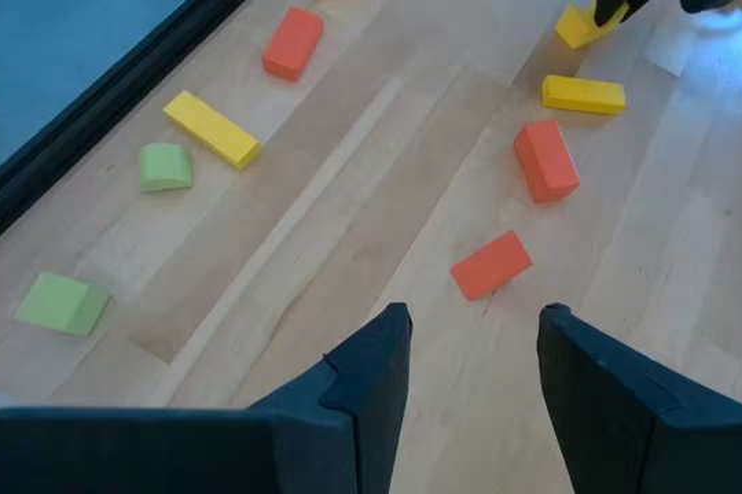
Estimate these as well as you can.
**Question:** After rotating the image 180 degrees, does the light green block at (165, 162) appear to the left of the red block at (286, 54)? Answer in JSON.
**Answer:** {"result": "no"}

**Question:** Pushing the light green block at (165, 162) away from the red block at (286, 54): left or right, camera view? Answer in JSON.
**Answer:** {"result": "left"}

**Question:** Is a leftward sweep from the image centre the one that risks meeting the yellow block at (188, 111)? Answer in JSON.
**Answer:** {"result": "yes"}

